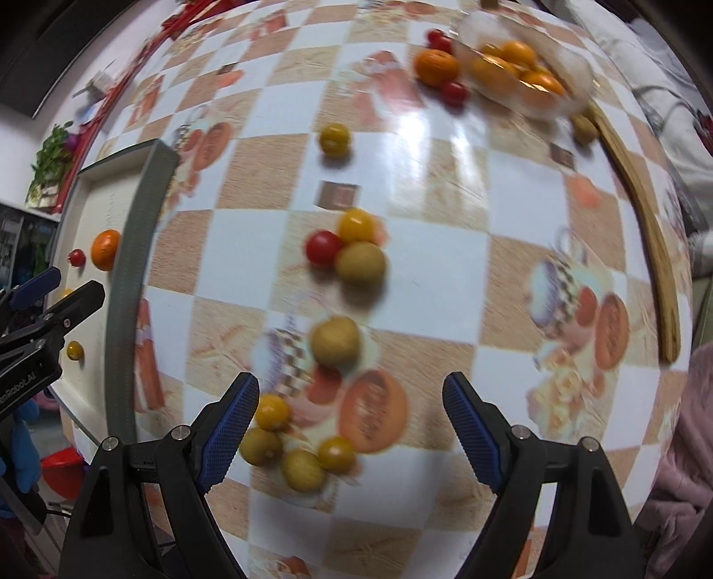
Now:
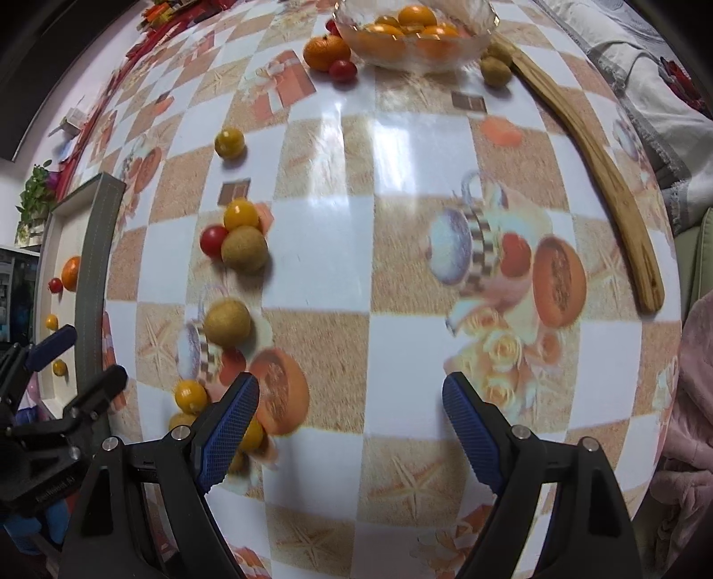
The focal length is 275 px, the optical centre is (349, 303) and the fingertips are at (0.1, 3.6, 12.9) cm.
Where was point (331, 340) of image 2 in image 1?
[438, 367]
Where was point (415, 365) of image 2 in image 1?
[506, 394]
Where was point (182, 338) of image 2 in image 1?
[260, 346]
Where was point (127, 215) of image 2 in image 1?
[182, 193]
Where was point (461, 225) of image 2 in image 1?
[554, 276]
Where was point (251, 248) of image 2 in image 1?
[379, 268]
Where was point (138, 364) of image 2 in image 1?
[190, 366]
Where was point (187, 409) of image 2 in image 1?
[267, 426]
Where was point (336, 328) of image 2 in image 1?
[445, 357]
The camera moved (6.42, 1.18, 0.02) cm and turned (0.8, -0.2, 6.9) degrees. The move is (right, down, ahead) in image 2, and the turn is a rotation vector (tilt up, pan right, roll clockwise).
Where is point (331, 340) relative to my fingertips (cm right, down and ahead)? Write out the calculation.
Match in image 1: (438, 367)
Lens distortion: small
Corrected for the turn = (438, 367) rotated by (-0.8, 0.2, -6.9) degrees = (447, 360)
Shift in x = 447 - 331 = 116 px
Pixels from centre = 447 - 349 = 98 px
Depth = (focal length * move right - pixels from centre * move ahead) / shift = (275 * 6.42 - 98 * 0.02) / 116 = (1765.5 - 1.96) / 116 = 1763.54 / 116 = 15.2 cm
Right of the camera = (x - centre x) * depth / focal length = (331 - 349) * 15.2 / 275 = -1.0 cm
Down from the camera = (y - centre y) * depth / focal length = (340 - 303) * 15.2 / 275 = 2.0 cm
Offset = (right, down, depth) - fingertips = (-1.0, 2.0, 15.2) - (0.1, 3.6, 12.9) = (-1.1, -1.6, 2.3) cm
Is that point where the fingertips would close? no
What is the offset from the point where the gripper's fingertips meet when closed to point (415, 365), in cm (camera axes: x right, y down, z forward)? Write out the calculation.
Match in image 1: (506, 394)
Lens distortion: too large to triangulate
Depth: about 13.5 cm
Right of the camera: about 3.4 cm
Down from the camera: about 3.2 cm
Offset = (right, down, depth) - fingertips = (3.4, 3.2, 13.5) - (0.1, 3.6, 12.9) = (3.3, -0.4, 0.6) cm
Is that point where the fingertips would close? maybe
